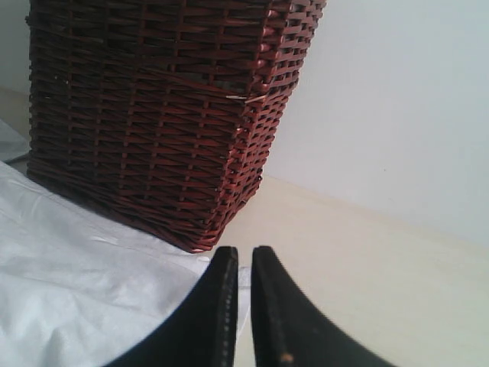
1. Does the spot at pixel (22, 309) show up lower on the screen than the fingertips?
yes
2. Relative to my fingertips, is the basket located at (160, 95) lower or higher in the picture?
higher
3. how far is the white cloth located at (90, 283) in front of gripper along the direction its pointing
210 mm
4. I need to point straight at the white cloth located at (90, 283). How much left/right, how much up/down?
147 mm left, 163 mm down
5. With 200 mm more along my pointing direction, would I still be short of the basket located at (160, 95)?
yes
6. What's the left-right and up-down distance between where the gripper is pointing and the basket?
82 mm left, 6 mm up
